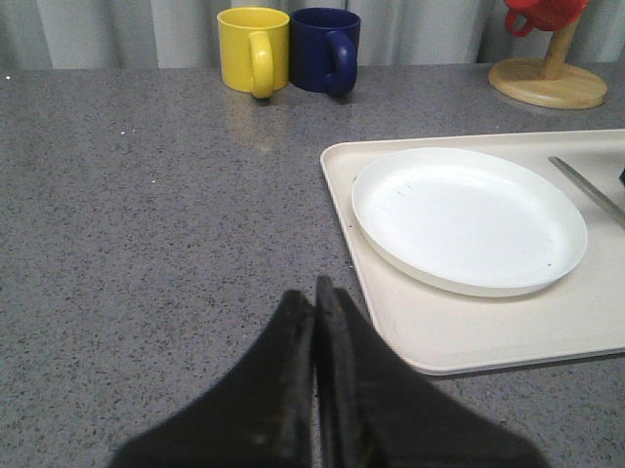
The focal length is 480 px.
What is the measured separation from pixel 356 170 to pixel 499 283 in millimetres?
177

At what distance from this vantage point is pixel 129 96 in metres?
0.582

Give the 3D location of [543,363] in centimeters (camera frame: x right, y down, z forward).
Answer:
(14.3, 9.4, 29.9)

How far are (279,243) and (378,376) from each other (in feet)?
0.997

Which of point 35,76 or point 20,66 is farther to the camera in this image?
point 20,66

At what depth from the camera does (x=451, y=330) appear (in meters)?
0.317

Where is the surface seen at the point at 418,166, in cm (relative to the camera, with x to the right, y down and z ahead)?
(10.2, -4.5, 46.6)

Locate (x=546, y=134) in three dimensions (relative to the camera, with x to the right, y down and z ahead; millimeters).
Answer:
(252, -85, 522)

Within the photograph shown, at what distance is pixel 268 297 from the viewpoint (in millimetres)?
333

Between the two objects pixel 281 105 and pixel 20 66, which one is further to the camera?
pixel 20 66

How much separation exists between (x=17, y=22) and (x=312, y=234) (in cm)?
52.6

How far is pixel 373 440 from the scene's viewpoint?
0.198ft

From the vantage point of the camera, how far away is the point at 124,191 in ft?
1.396

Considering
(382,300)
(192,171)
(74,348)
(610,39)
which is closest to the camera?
(74,348)

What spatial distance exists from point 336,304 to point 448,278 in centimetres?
24.5

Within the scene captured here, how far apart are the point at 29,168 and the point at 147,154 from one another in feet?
0.344

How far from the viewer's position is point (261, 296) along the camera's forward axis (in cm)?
33.3

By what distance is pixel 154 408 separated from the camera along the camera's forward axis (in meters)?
0.267

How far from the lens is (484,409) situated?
273 mm

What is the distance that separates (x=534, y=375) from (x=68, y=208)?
0.371 metres

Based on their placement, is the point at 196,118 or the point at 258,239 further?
the point at 196,118

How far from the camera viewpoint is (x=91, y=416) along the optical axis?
262mm

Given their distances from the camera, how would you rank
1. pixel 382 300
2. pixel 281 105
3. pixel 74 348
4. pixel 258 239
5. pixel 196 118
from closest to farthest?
pixel 74 348 → pixel 382 300 → pixel 258 239 → pixel 196 118 → pixel 281 105
